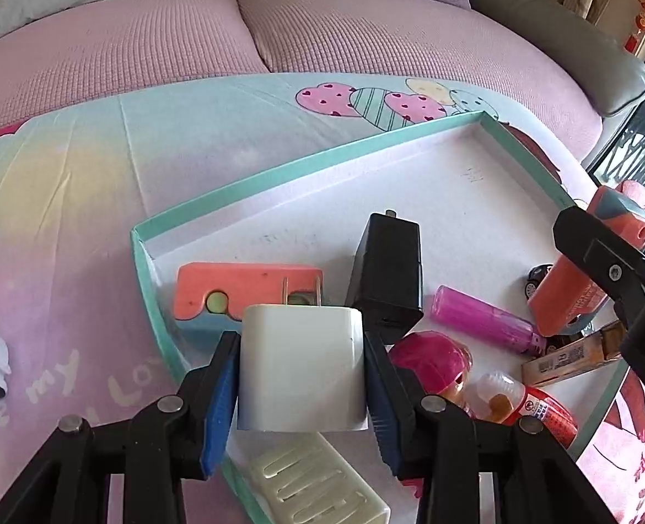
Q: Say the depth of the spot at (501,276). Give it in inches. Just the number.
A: 8.0
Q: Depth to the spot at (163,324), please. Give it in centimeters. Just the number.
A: 13.5
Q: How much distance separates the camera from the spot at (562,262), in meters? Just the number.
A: 0.113
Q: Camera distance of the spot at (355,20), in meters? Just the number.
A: 0.410
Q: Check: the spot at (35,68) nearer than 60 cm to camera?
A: yes
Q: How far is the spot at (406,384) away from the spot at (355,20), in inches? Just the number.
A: 20.0
